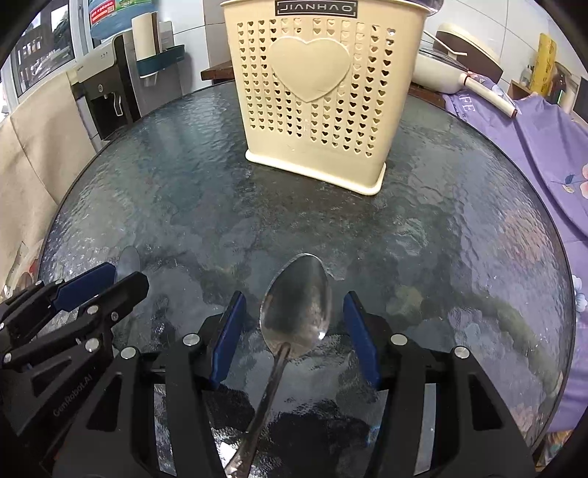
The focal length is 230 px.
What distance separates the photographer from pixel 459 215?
0.578 ft

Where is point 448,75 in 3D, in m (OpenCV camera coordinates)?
(0.435, -0.456, 0.398)

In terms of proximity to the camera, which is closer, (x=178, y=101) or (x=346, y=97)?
(x=346, y=97)

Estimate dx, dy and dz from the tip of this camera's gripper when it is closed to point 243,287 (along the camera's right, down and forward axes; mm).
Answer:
(-33, -5, 7)

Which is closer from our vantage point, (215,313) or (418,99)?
(215,313)

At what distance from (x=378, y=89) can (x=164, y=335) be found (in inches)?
8.05

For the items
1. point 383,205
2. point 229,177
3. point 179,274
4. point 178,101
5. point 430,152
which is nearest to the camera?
point 179,274

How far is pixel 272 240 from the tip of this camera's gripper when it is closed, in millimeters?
47

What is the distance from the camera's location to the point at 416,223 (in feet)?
0.552

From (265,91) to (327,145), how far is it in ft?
0.215

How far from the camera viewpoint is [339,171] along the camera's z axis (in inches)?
7.21

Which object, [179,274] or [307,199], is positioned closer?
[179,274]

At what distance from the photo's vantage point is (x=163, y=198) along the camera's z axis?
186 mm

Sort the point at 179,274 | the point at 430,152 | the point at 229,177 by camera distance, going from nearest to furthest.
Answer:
the point at 179,274, the point at 229,177, the point at 430,152

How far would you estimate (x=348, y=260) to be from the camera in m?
0.148

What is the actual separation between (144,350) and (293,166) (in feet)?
0.620

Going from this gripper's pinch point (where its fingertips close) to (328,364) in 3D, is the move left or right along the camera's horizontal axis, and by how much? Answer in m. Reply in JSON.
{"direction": "right", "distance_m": 0.018}

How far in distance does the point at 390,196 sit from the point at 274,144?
113 mm

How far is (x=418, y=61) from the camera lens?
1.347ft

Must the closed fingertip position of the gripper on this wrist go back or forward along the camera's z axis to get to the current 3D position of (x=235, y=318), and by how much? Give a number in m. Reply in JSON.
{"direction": "back", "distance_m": 0.033}

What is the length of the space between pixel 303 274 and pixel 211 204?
4.30 inches

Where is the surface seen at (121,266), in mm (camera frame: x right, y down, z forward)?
(-138, 23, 142)

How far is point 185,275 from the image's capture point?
0.459 feet

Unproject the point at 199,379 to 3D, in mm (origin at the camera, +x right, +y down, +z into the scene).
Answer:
(-32, 48, 61)

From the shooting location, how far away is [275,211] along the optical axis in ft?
0.571

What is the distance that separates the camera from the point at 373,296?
5.19 inches

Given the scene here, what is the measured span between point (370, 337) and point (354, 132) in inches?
5.31
